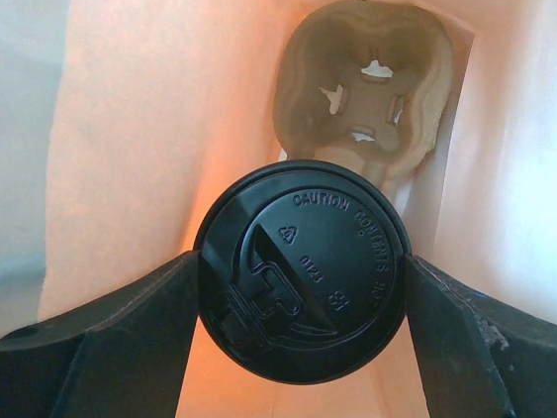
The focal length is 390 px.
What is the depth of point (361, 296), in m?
0.144
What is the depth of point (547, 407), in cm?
6.0
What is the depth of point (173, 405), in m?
0.116
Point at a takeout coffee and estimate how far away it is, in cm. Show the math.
Pixel: (300, 272)
Edge pixels: (303, 161), (303, 383)
Size in the image = 383 − 161 = 222 px
Real size ≈ 8.1 cm
Distance from the camera = focal length × real size ÷ size in the image = 390 × 8.1 ÷ 222 = 14.2 cm
